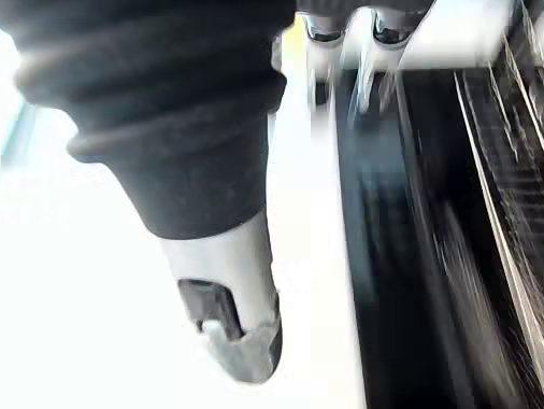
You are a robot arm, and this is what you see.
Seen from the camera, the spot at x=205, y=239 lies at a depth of seven centimetres.
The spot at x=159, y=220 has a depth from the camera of six centimetres.
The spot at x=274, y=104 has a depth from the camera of six centimetres.
